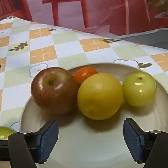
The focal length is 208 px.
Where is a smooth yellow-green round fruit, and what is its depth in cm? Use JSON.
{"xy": [139, 88], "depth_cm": 25.5}
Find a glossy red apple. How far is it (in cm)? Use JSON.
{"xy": [53, 90], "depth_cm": 25.4}
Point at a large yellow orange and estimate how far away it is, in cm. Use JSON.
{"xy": [100, 96], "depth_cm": 23.7}
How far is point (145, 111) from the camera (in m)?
0.266
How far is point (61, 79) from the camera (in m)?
0.259
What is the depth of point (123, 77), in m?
0.311
